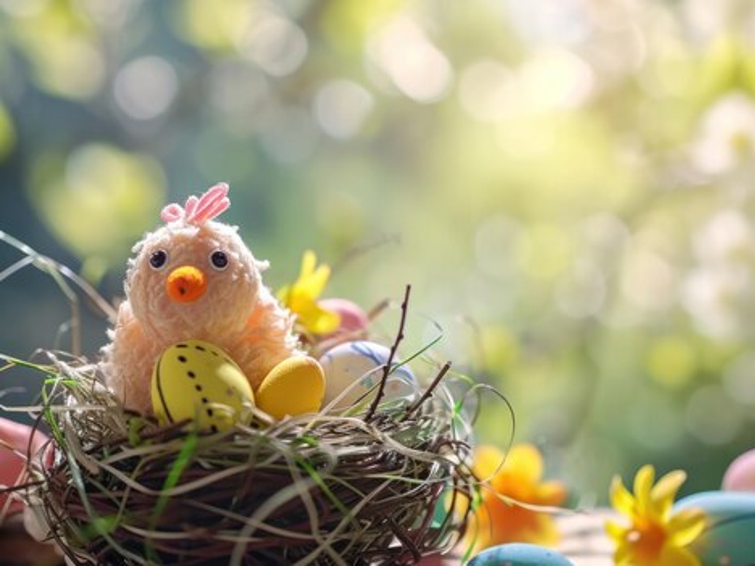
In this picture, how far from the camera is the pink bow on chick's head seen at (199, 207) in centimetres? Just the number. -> 80.0
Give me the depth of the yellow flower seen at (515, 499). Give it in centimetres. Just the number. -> 103.8
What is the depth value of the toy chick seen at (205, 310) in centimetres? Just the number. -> 78.2
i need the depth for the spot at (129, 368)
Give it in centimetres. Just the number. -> 79.6
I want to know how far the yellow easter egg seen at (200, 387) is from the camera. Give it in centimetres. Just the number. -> 75.0
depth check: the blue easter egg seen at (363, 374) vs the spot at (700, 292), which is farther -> spot at (700, 292)
